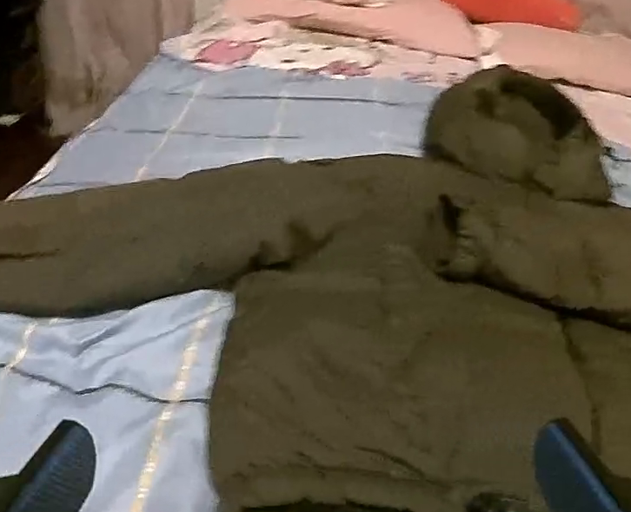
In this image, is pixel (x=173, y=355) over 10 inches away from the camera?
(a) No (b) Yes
b
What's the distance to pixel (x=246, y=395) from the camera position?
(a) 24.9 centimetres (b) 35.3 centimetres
b
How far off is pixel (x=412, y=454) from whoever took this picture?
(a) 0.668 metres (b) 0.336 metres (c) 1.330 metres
b
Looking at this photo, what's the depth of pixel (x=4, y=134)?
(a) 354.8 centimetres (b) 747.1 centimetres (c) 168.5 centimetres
c
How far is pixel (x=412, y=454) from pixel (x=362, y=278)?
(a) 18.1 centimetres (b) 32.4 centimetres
a
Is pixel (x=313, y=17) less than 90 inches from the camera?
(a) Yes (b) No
a
